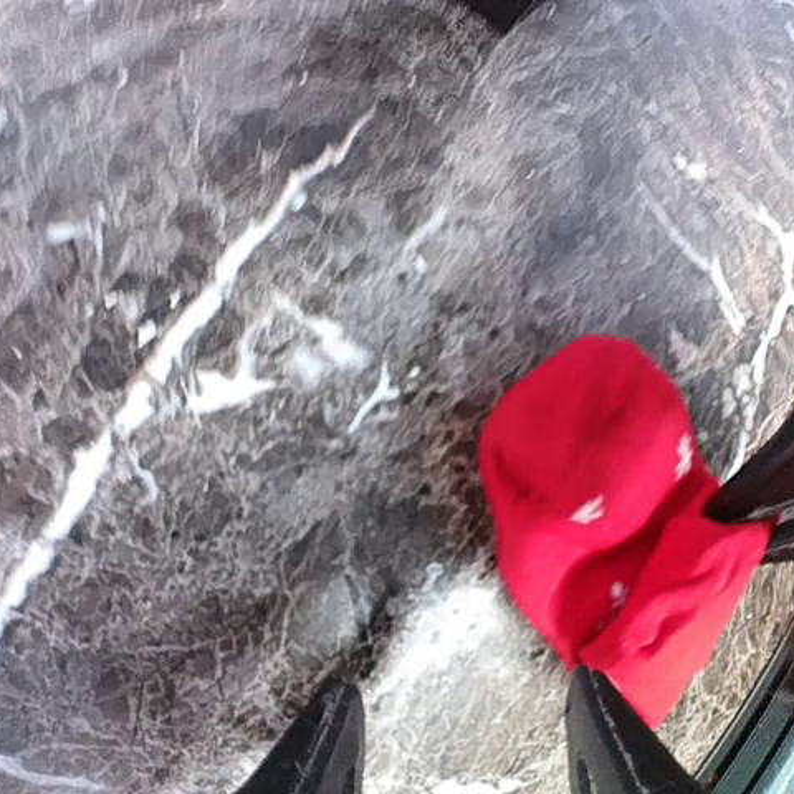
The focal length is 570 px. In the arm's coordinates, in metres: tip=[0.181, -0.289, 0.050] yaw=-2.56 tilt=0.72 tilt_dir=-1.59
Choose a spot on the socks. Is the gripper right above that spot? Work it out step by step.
Socks: at (599, 497)
Where the gripper would land: (385, 640)
Offset right in the picture ≈ 0.049 m
Offset up in the picture ≈ 0.034 m
Picture right, in the arm's axes = (cos(yaw), sin(yaw)) = (cos(-2.56), sin(-2.56)) = (-0.836, -0.549)
Picture up, in the arm's axes = (-sin(yaw), cos(yaw)) = (0.549, -0.836)
Move = offset right * picture right + offset up * picture up = 0.049 * (-0.836, -0.549) + 0.034 * (0.549, -0.836) = (-0.022, -0.055) m
New position = tip + move = (0.181, -0.289) + (-0.022, -0.055) = (0.159, -0.344) m
Distance to move = sqrt((-0.022)^2 + (-0.055)^2) = 0.059 m
Lined up (within 0.02 m)? 0.059 >= 0.02, so no
